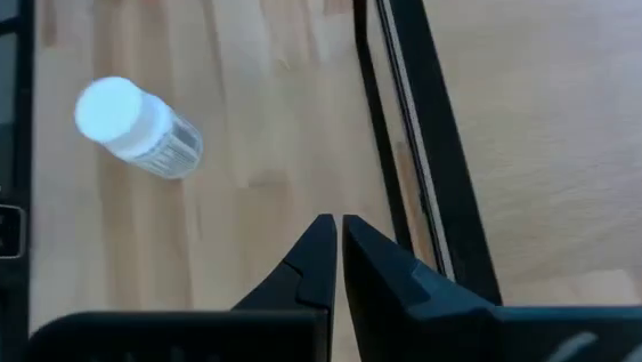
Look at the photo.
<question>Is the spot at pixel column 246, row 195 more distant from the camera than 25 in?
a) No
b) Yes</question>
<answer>a</answer>
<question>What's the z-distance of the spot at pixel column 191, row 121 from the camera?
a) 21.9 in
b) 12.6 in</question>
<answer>b</answer>
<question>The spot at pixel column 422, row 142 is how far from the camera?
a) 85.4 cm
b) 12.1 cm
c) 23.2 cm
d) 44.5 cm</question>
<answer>b</answer>
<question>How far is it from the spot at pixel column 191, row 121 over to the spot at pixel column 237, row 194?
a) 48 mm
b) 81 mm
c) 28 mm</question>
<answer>b</answer>
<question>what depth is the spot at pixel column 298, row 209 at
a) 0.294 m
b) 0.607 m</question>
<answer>a</answer>
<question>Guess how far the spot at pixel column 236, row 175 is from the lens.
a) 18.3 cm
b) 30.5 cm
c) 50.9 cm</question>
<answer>b</answer>
